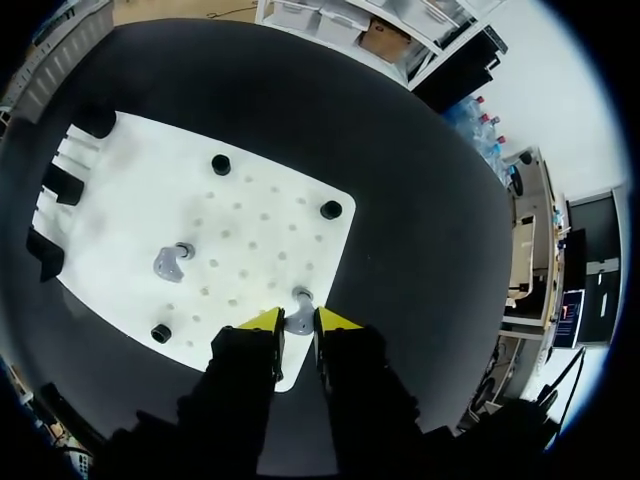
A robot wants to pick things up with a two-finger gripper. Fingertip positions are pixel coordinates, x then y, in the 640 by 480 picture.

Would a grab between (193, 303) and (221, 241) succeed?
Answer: No

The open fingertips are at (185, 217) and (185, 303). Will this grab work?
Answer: Yes

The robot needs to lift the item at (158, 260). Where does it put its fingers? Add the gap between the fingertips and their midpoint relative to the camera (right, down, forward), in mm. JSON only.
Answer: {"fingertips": [[152, 262], [208, 256]], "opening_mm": 39, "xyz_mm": [-77, 16, 111]}

